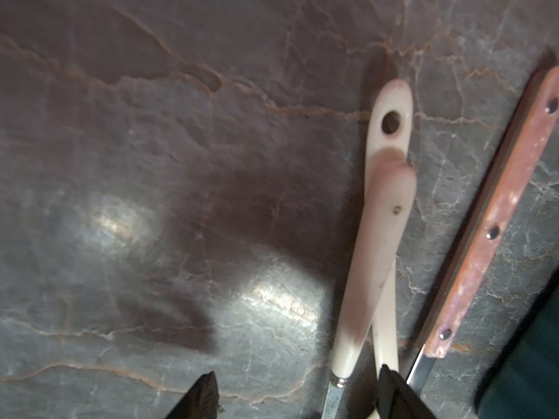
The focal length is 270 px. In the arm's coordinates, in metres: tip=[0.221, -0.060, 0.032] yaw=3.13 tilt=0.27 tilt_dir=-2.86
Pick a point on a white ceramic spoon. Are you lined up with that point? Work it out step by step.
White ceramic spoon: at (385, 145)
Where the gripper would land: (286, 341)
Error right in the image: about 0.033 m
Error up in the image: about 0.075 m
Image right, in the arm's axes = (cos(yaw), sin(yaw)) = (cos(3.13), sin(3.13)) = (-1.000, 0.012)
Image up, in the arm's axes = (-sin(yaw), cos(yaw)) = (-0.012, -1.000)
Move = error right * image right + error up * image up = 0.033 * (-1.000, 0.012) + 0.075 * (-0.012, -1.000) = (-0.034, -0.075) m
Target = tip + move = (0.221, -0.060) + (-0.034, -0.075) = (0.187, -0.135) m
Length of the move = sqrt((-0.034)^2 + (-0.075)^2) = 0.082 m
Lined up (within 0.02 m)? 0.082 >= 0.02, so no
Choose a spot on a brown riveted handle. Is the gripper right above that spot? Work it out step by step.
Brown riveted handle: at (545, 94)
Where the gripper would land: (286, 341)
Error right in the image: about 0.093 m
Error up in the image: about 0.090 m
Image right, in the arm's axes = (cos(yaw), sin(yaw)) = (cos(3.13), sin(3.13)) = (-1.000, 0.012)
Image up, in the arm's axes = (-sin(yaw), cos(yaw)) = (-0.012, -1.000)
Move = error right * image right + error up * image up = 0.093 * (-1.000, 0.012) + 0.090 * (-0.012, -1.000) = (-0.094, -0.089) m
Target = tip + move = (0.221, -0.060) + (-0.094, -0.089) = (0.127, -0.149) m
Length of the move = sqrt((-0.094)^2 + (-0.089)^2) = 0.129 m
Lined up (within 0.02 m)? 0.129 >= 0.02, so no
